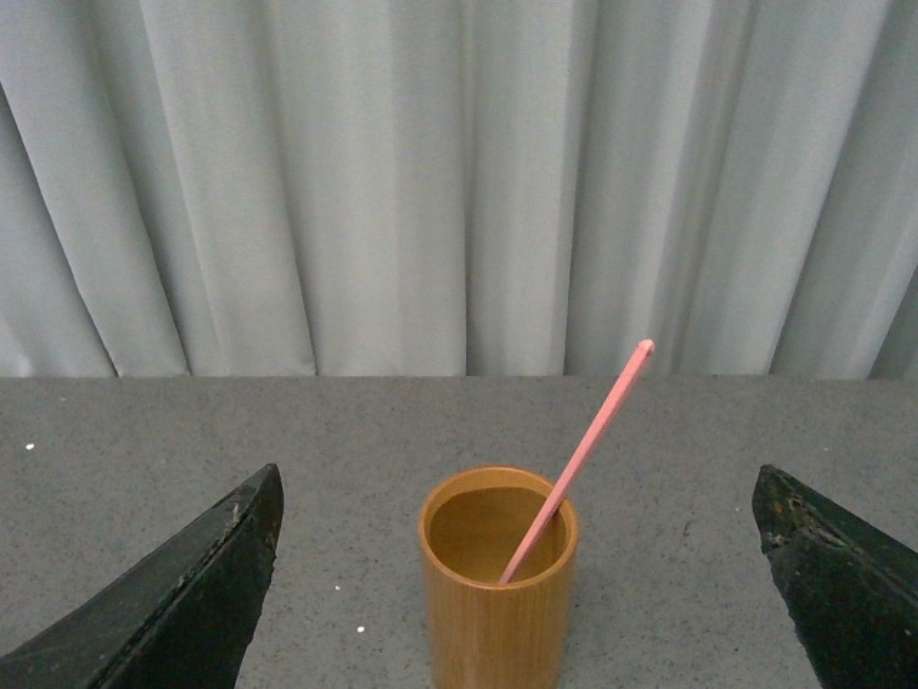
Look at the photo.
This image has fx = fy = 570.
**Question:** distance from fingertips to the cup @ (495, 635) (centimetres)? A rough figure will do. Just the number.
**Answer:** 21

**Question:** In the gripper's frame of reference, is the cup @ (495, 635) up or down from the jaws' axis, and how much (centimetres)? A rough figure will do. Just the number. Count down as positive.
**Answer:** 19

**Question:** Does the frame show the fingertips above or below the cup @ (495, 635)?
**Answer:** above

